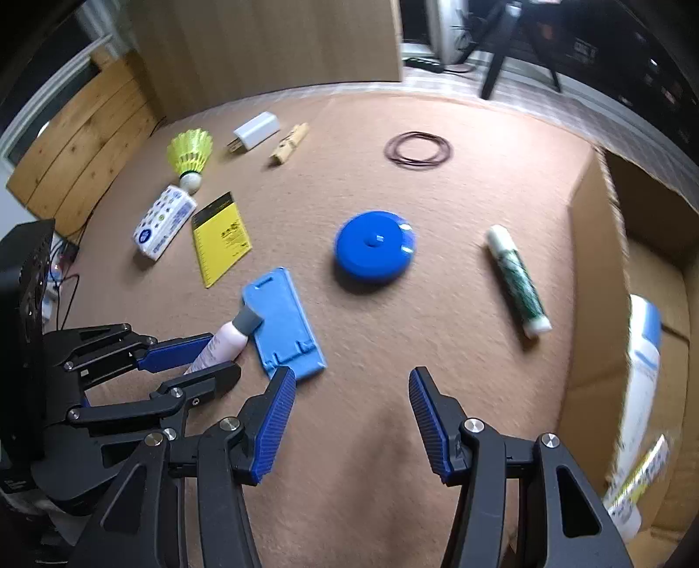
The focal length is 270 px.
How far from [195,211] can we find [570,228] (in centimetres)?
34.7

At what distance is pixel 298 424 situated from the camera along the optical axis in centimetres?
14.5

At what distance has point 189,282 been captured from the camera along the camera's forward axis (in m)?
0.204

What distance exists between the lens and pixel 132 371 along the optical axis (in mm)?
187

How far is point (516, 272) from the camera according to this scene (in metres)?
0.135

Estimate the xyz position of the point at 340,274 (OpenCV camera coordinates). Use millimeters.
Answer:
(-7, -19, 175)

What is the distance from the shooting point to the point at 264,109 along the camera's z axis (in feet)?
0.995

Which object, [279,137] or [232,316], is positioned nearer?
[232,316]

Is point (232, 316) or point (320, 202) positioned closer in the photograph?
point (232, 316)

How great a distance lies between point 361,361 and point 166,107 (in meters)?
0.707

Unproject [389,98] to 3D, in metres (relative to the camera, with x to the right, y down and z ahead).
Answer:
(0.045, -0.242, 0.249)

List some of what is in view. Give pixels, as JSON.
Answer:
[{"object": "light wooden panel", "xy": [271, 47]}, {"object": "black power strip", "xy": [421, 64]}, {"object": "pale checked floor", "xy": [537, 101]}]

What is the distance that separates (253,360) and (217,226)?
135 millimetres

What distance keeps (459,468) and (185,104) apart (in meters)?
0.697

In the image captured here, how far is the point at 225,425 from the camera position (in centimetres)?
7.3

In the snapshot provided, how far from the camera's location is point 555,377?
12.1cm

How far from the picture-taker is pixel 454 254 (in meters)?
0.163
